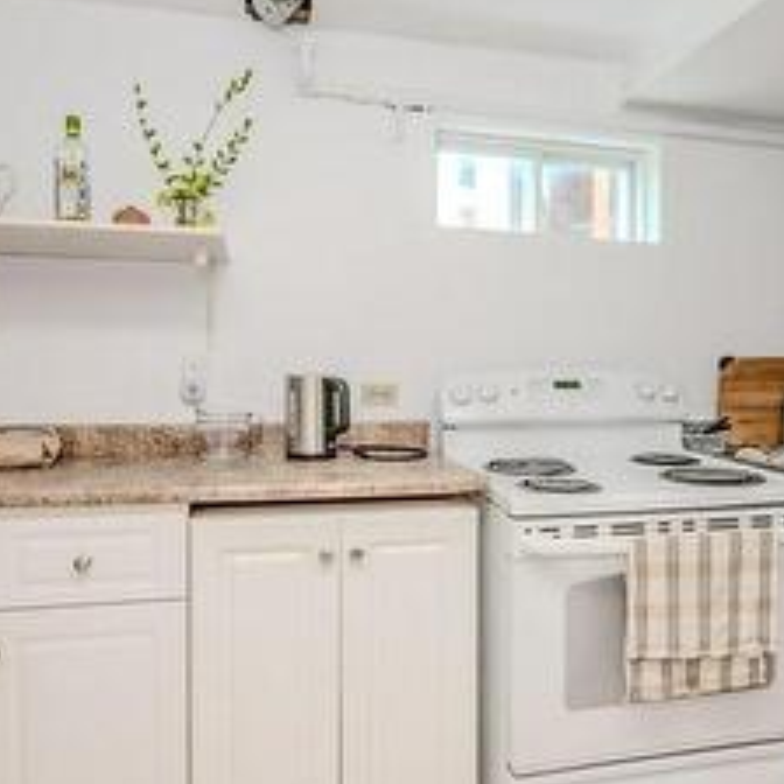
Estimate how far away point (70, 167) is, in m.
2.04
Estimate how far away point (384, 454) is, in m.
2.25
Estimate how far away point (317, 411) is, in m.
2.13
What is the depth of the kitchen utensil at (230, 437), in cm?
220.1
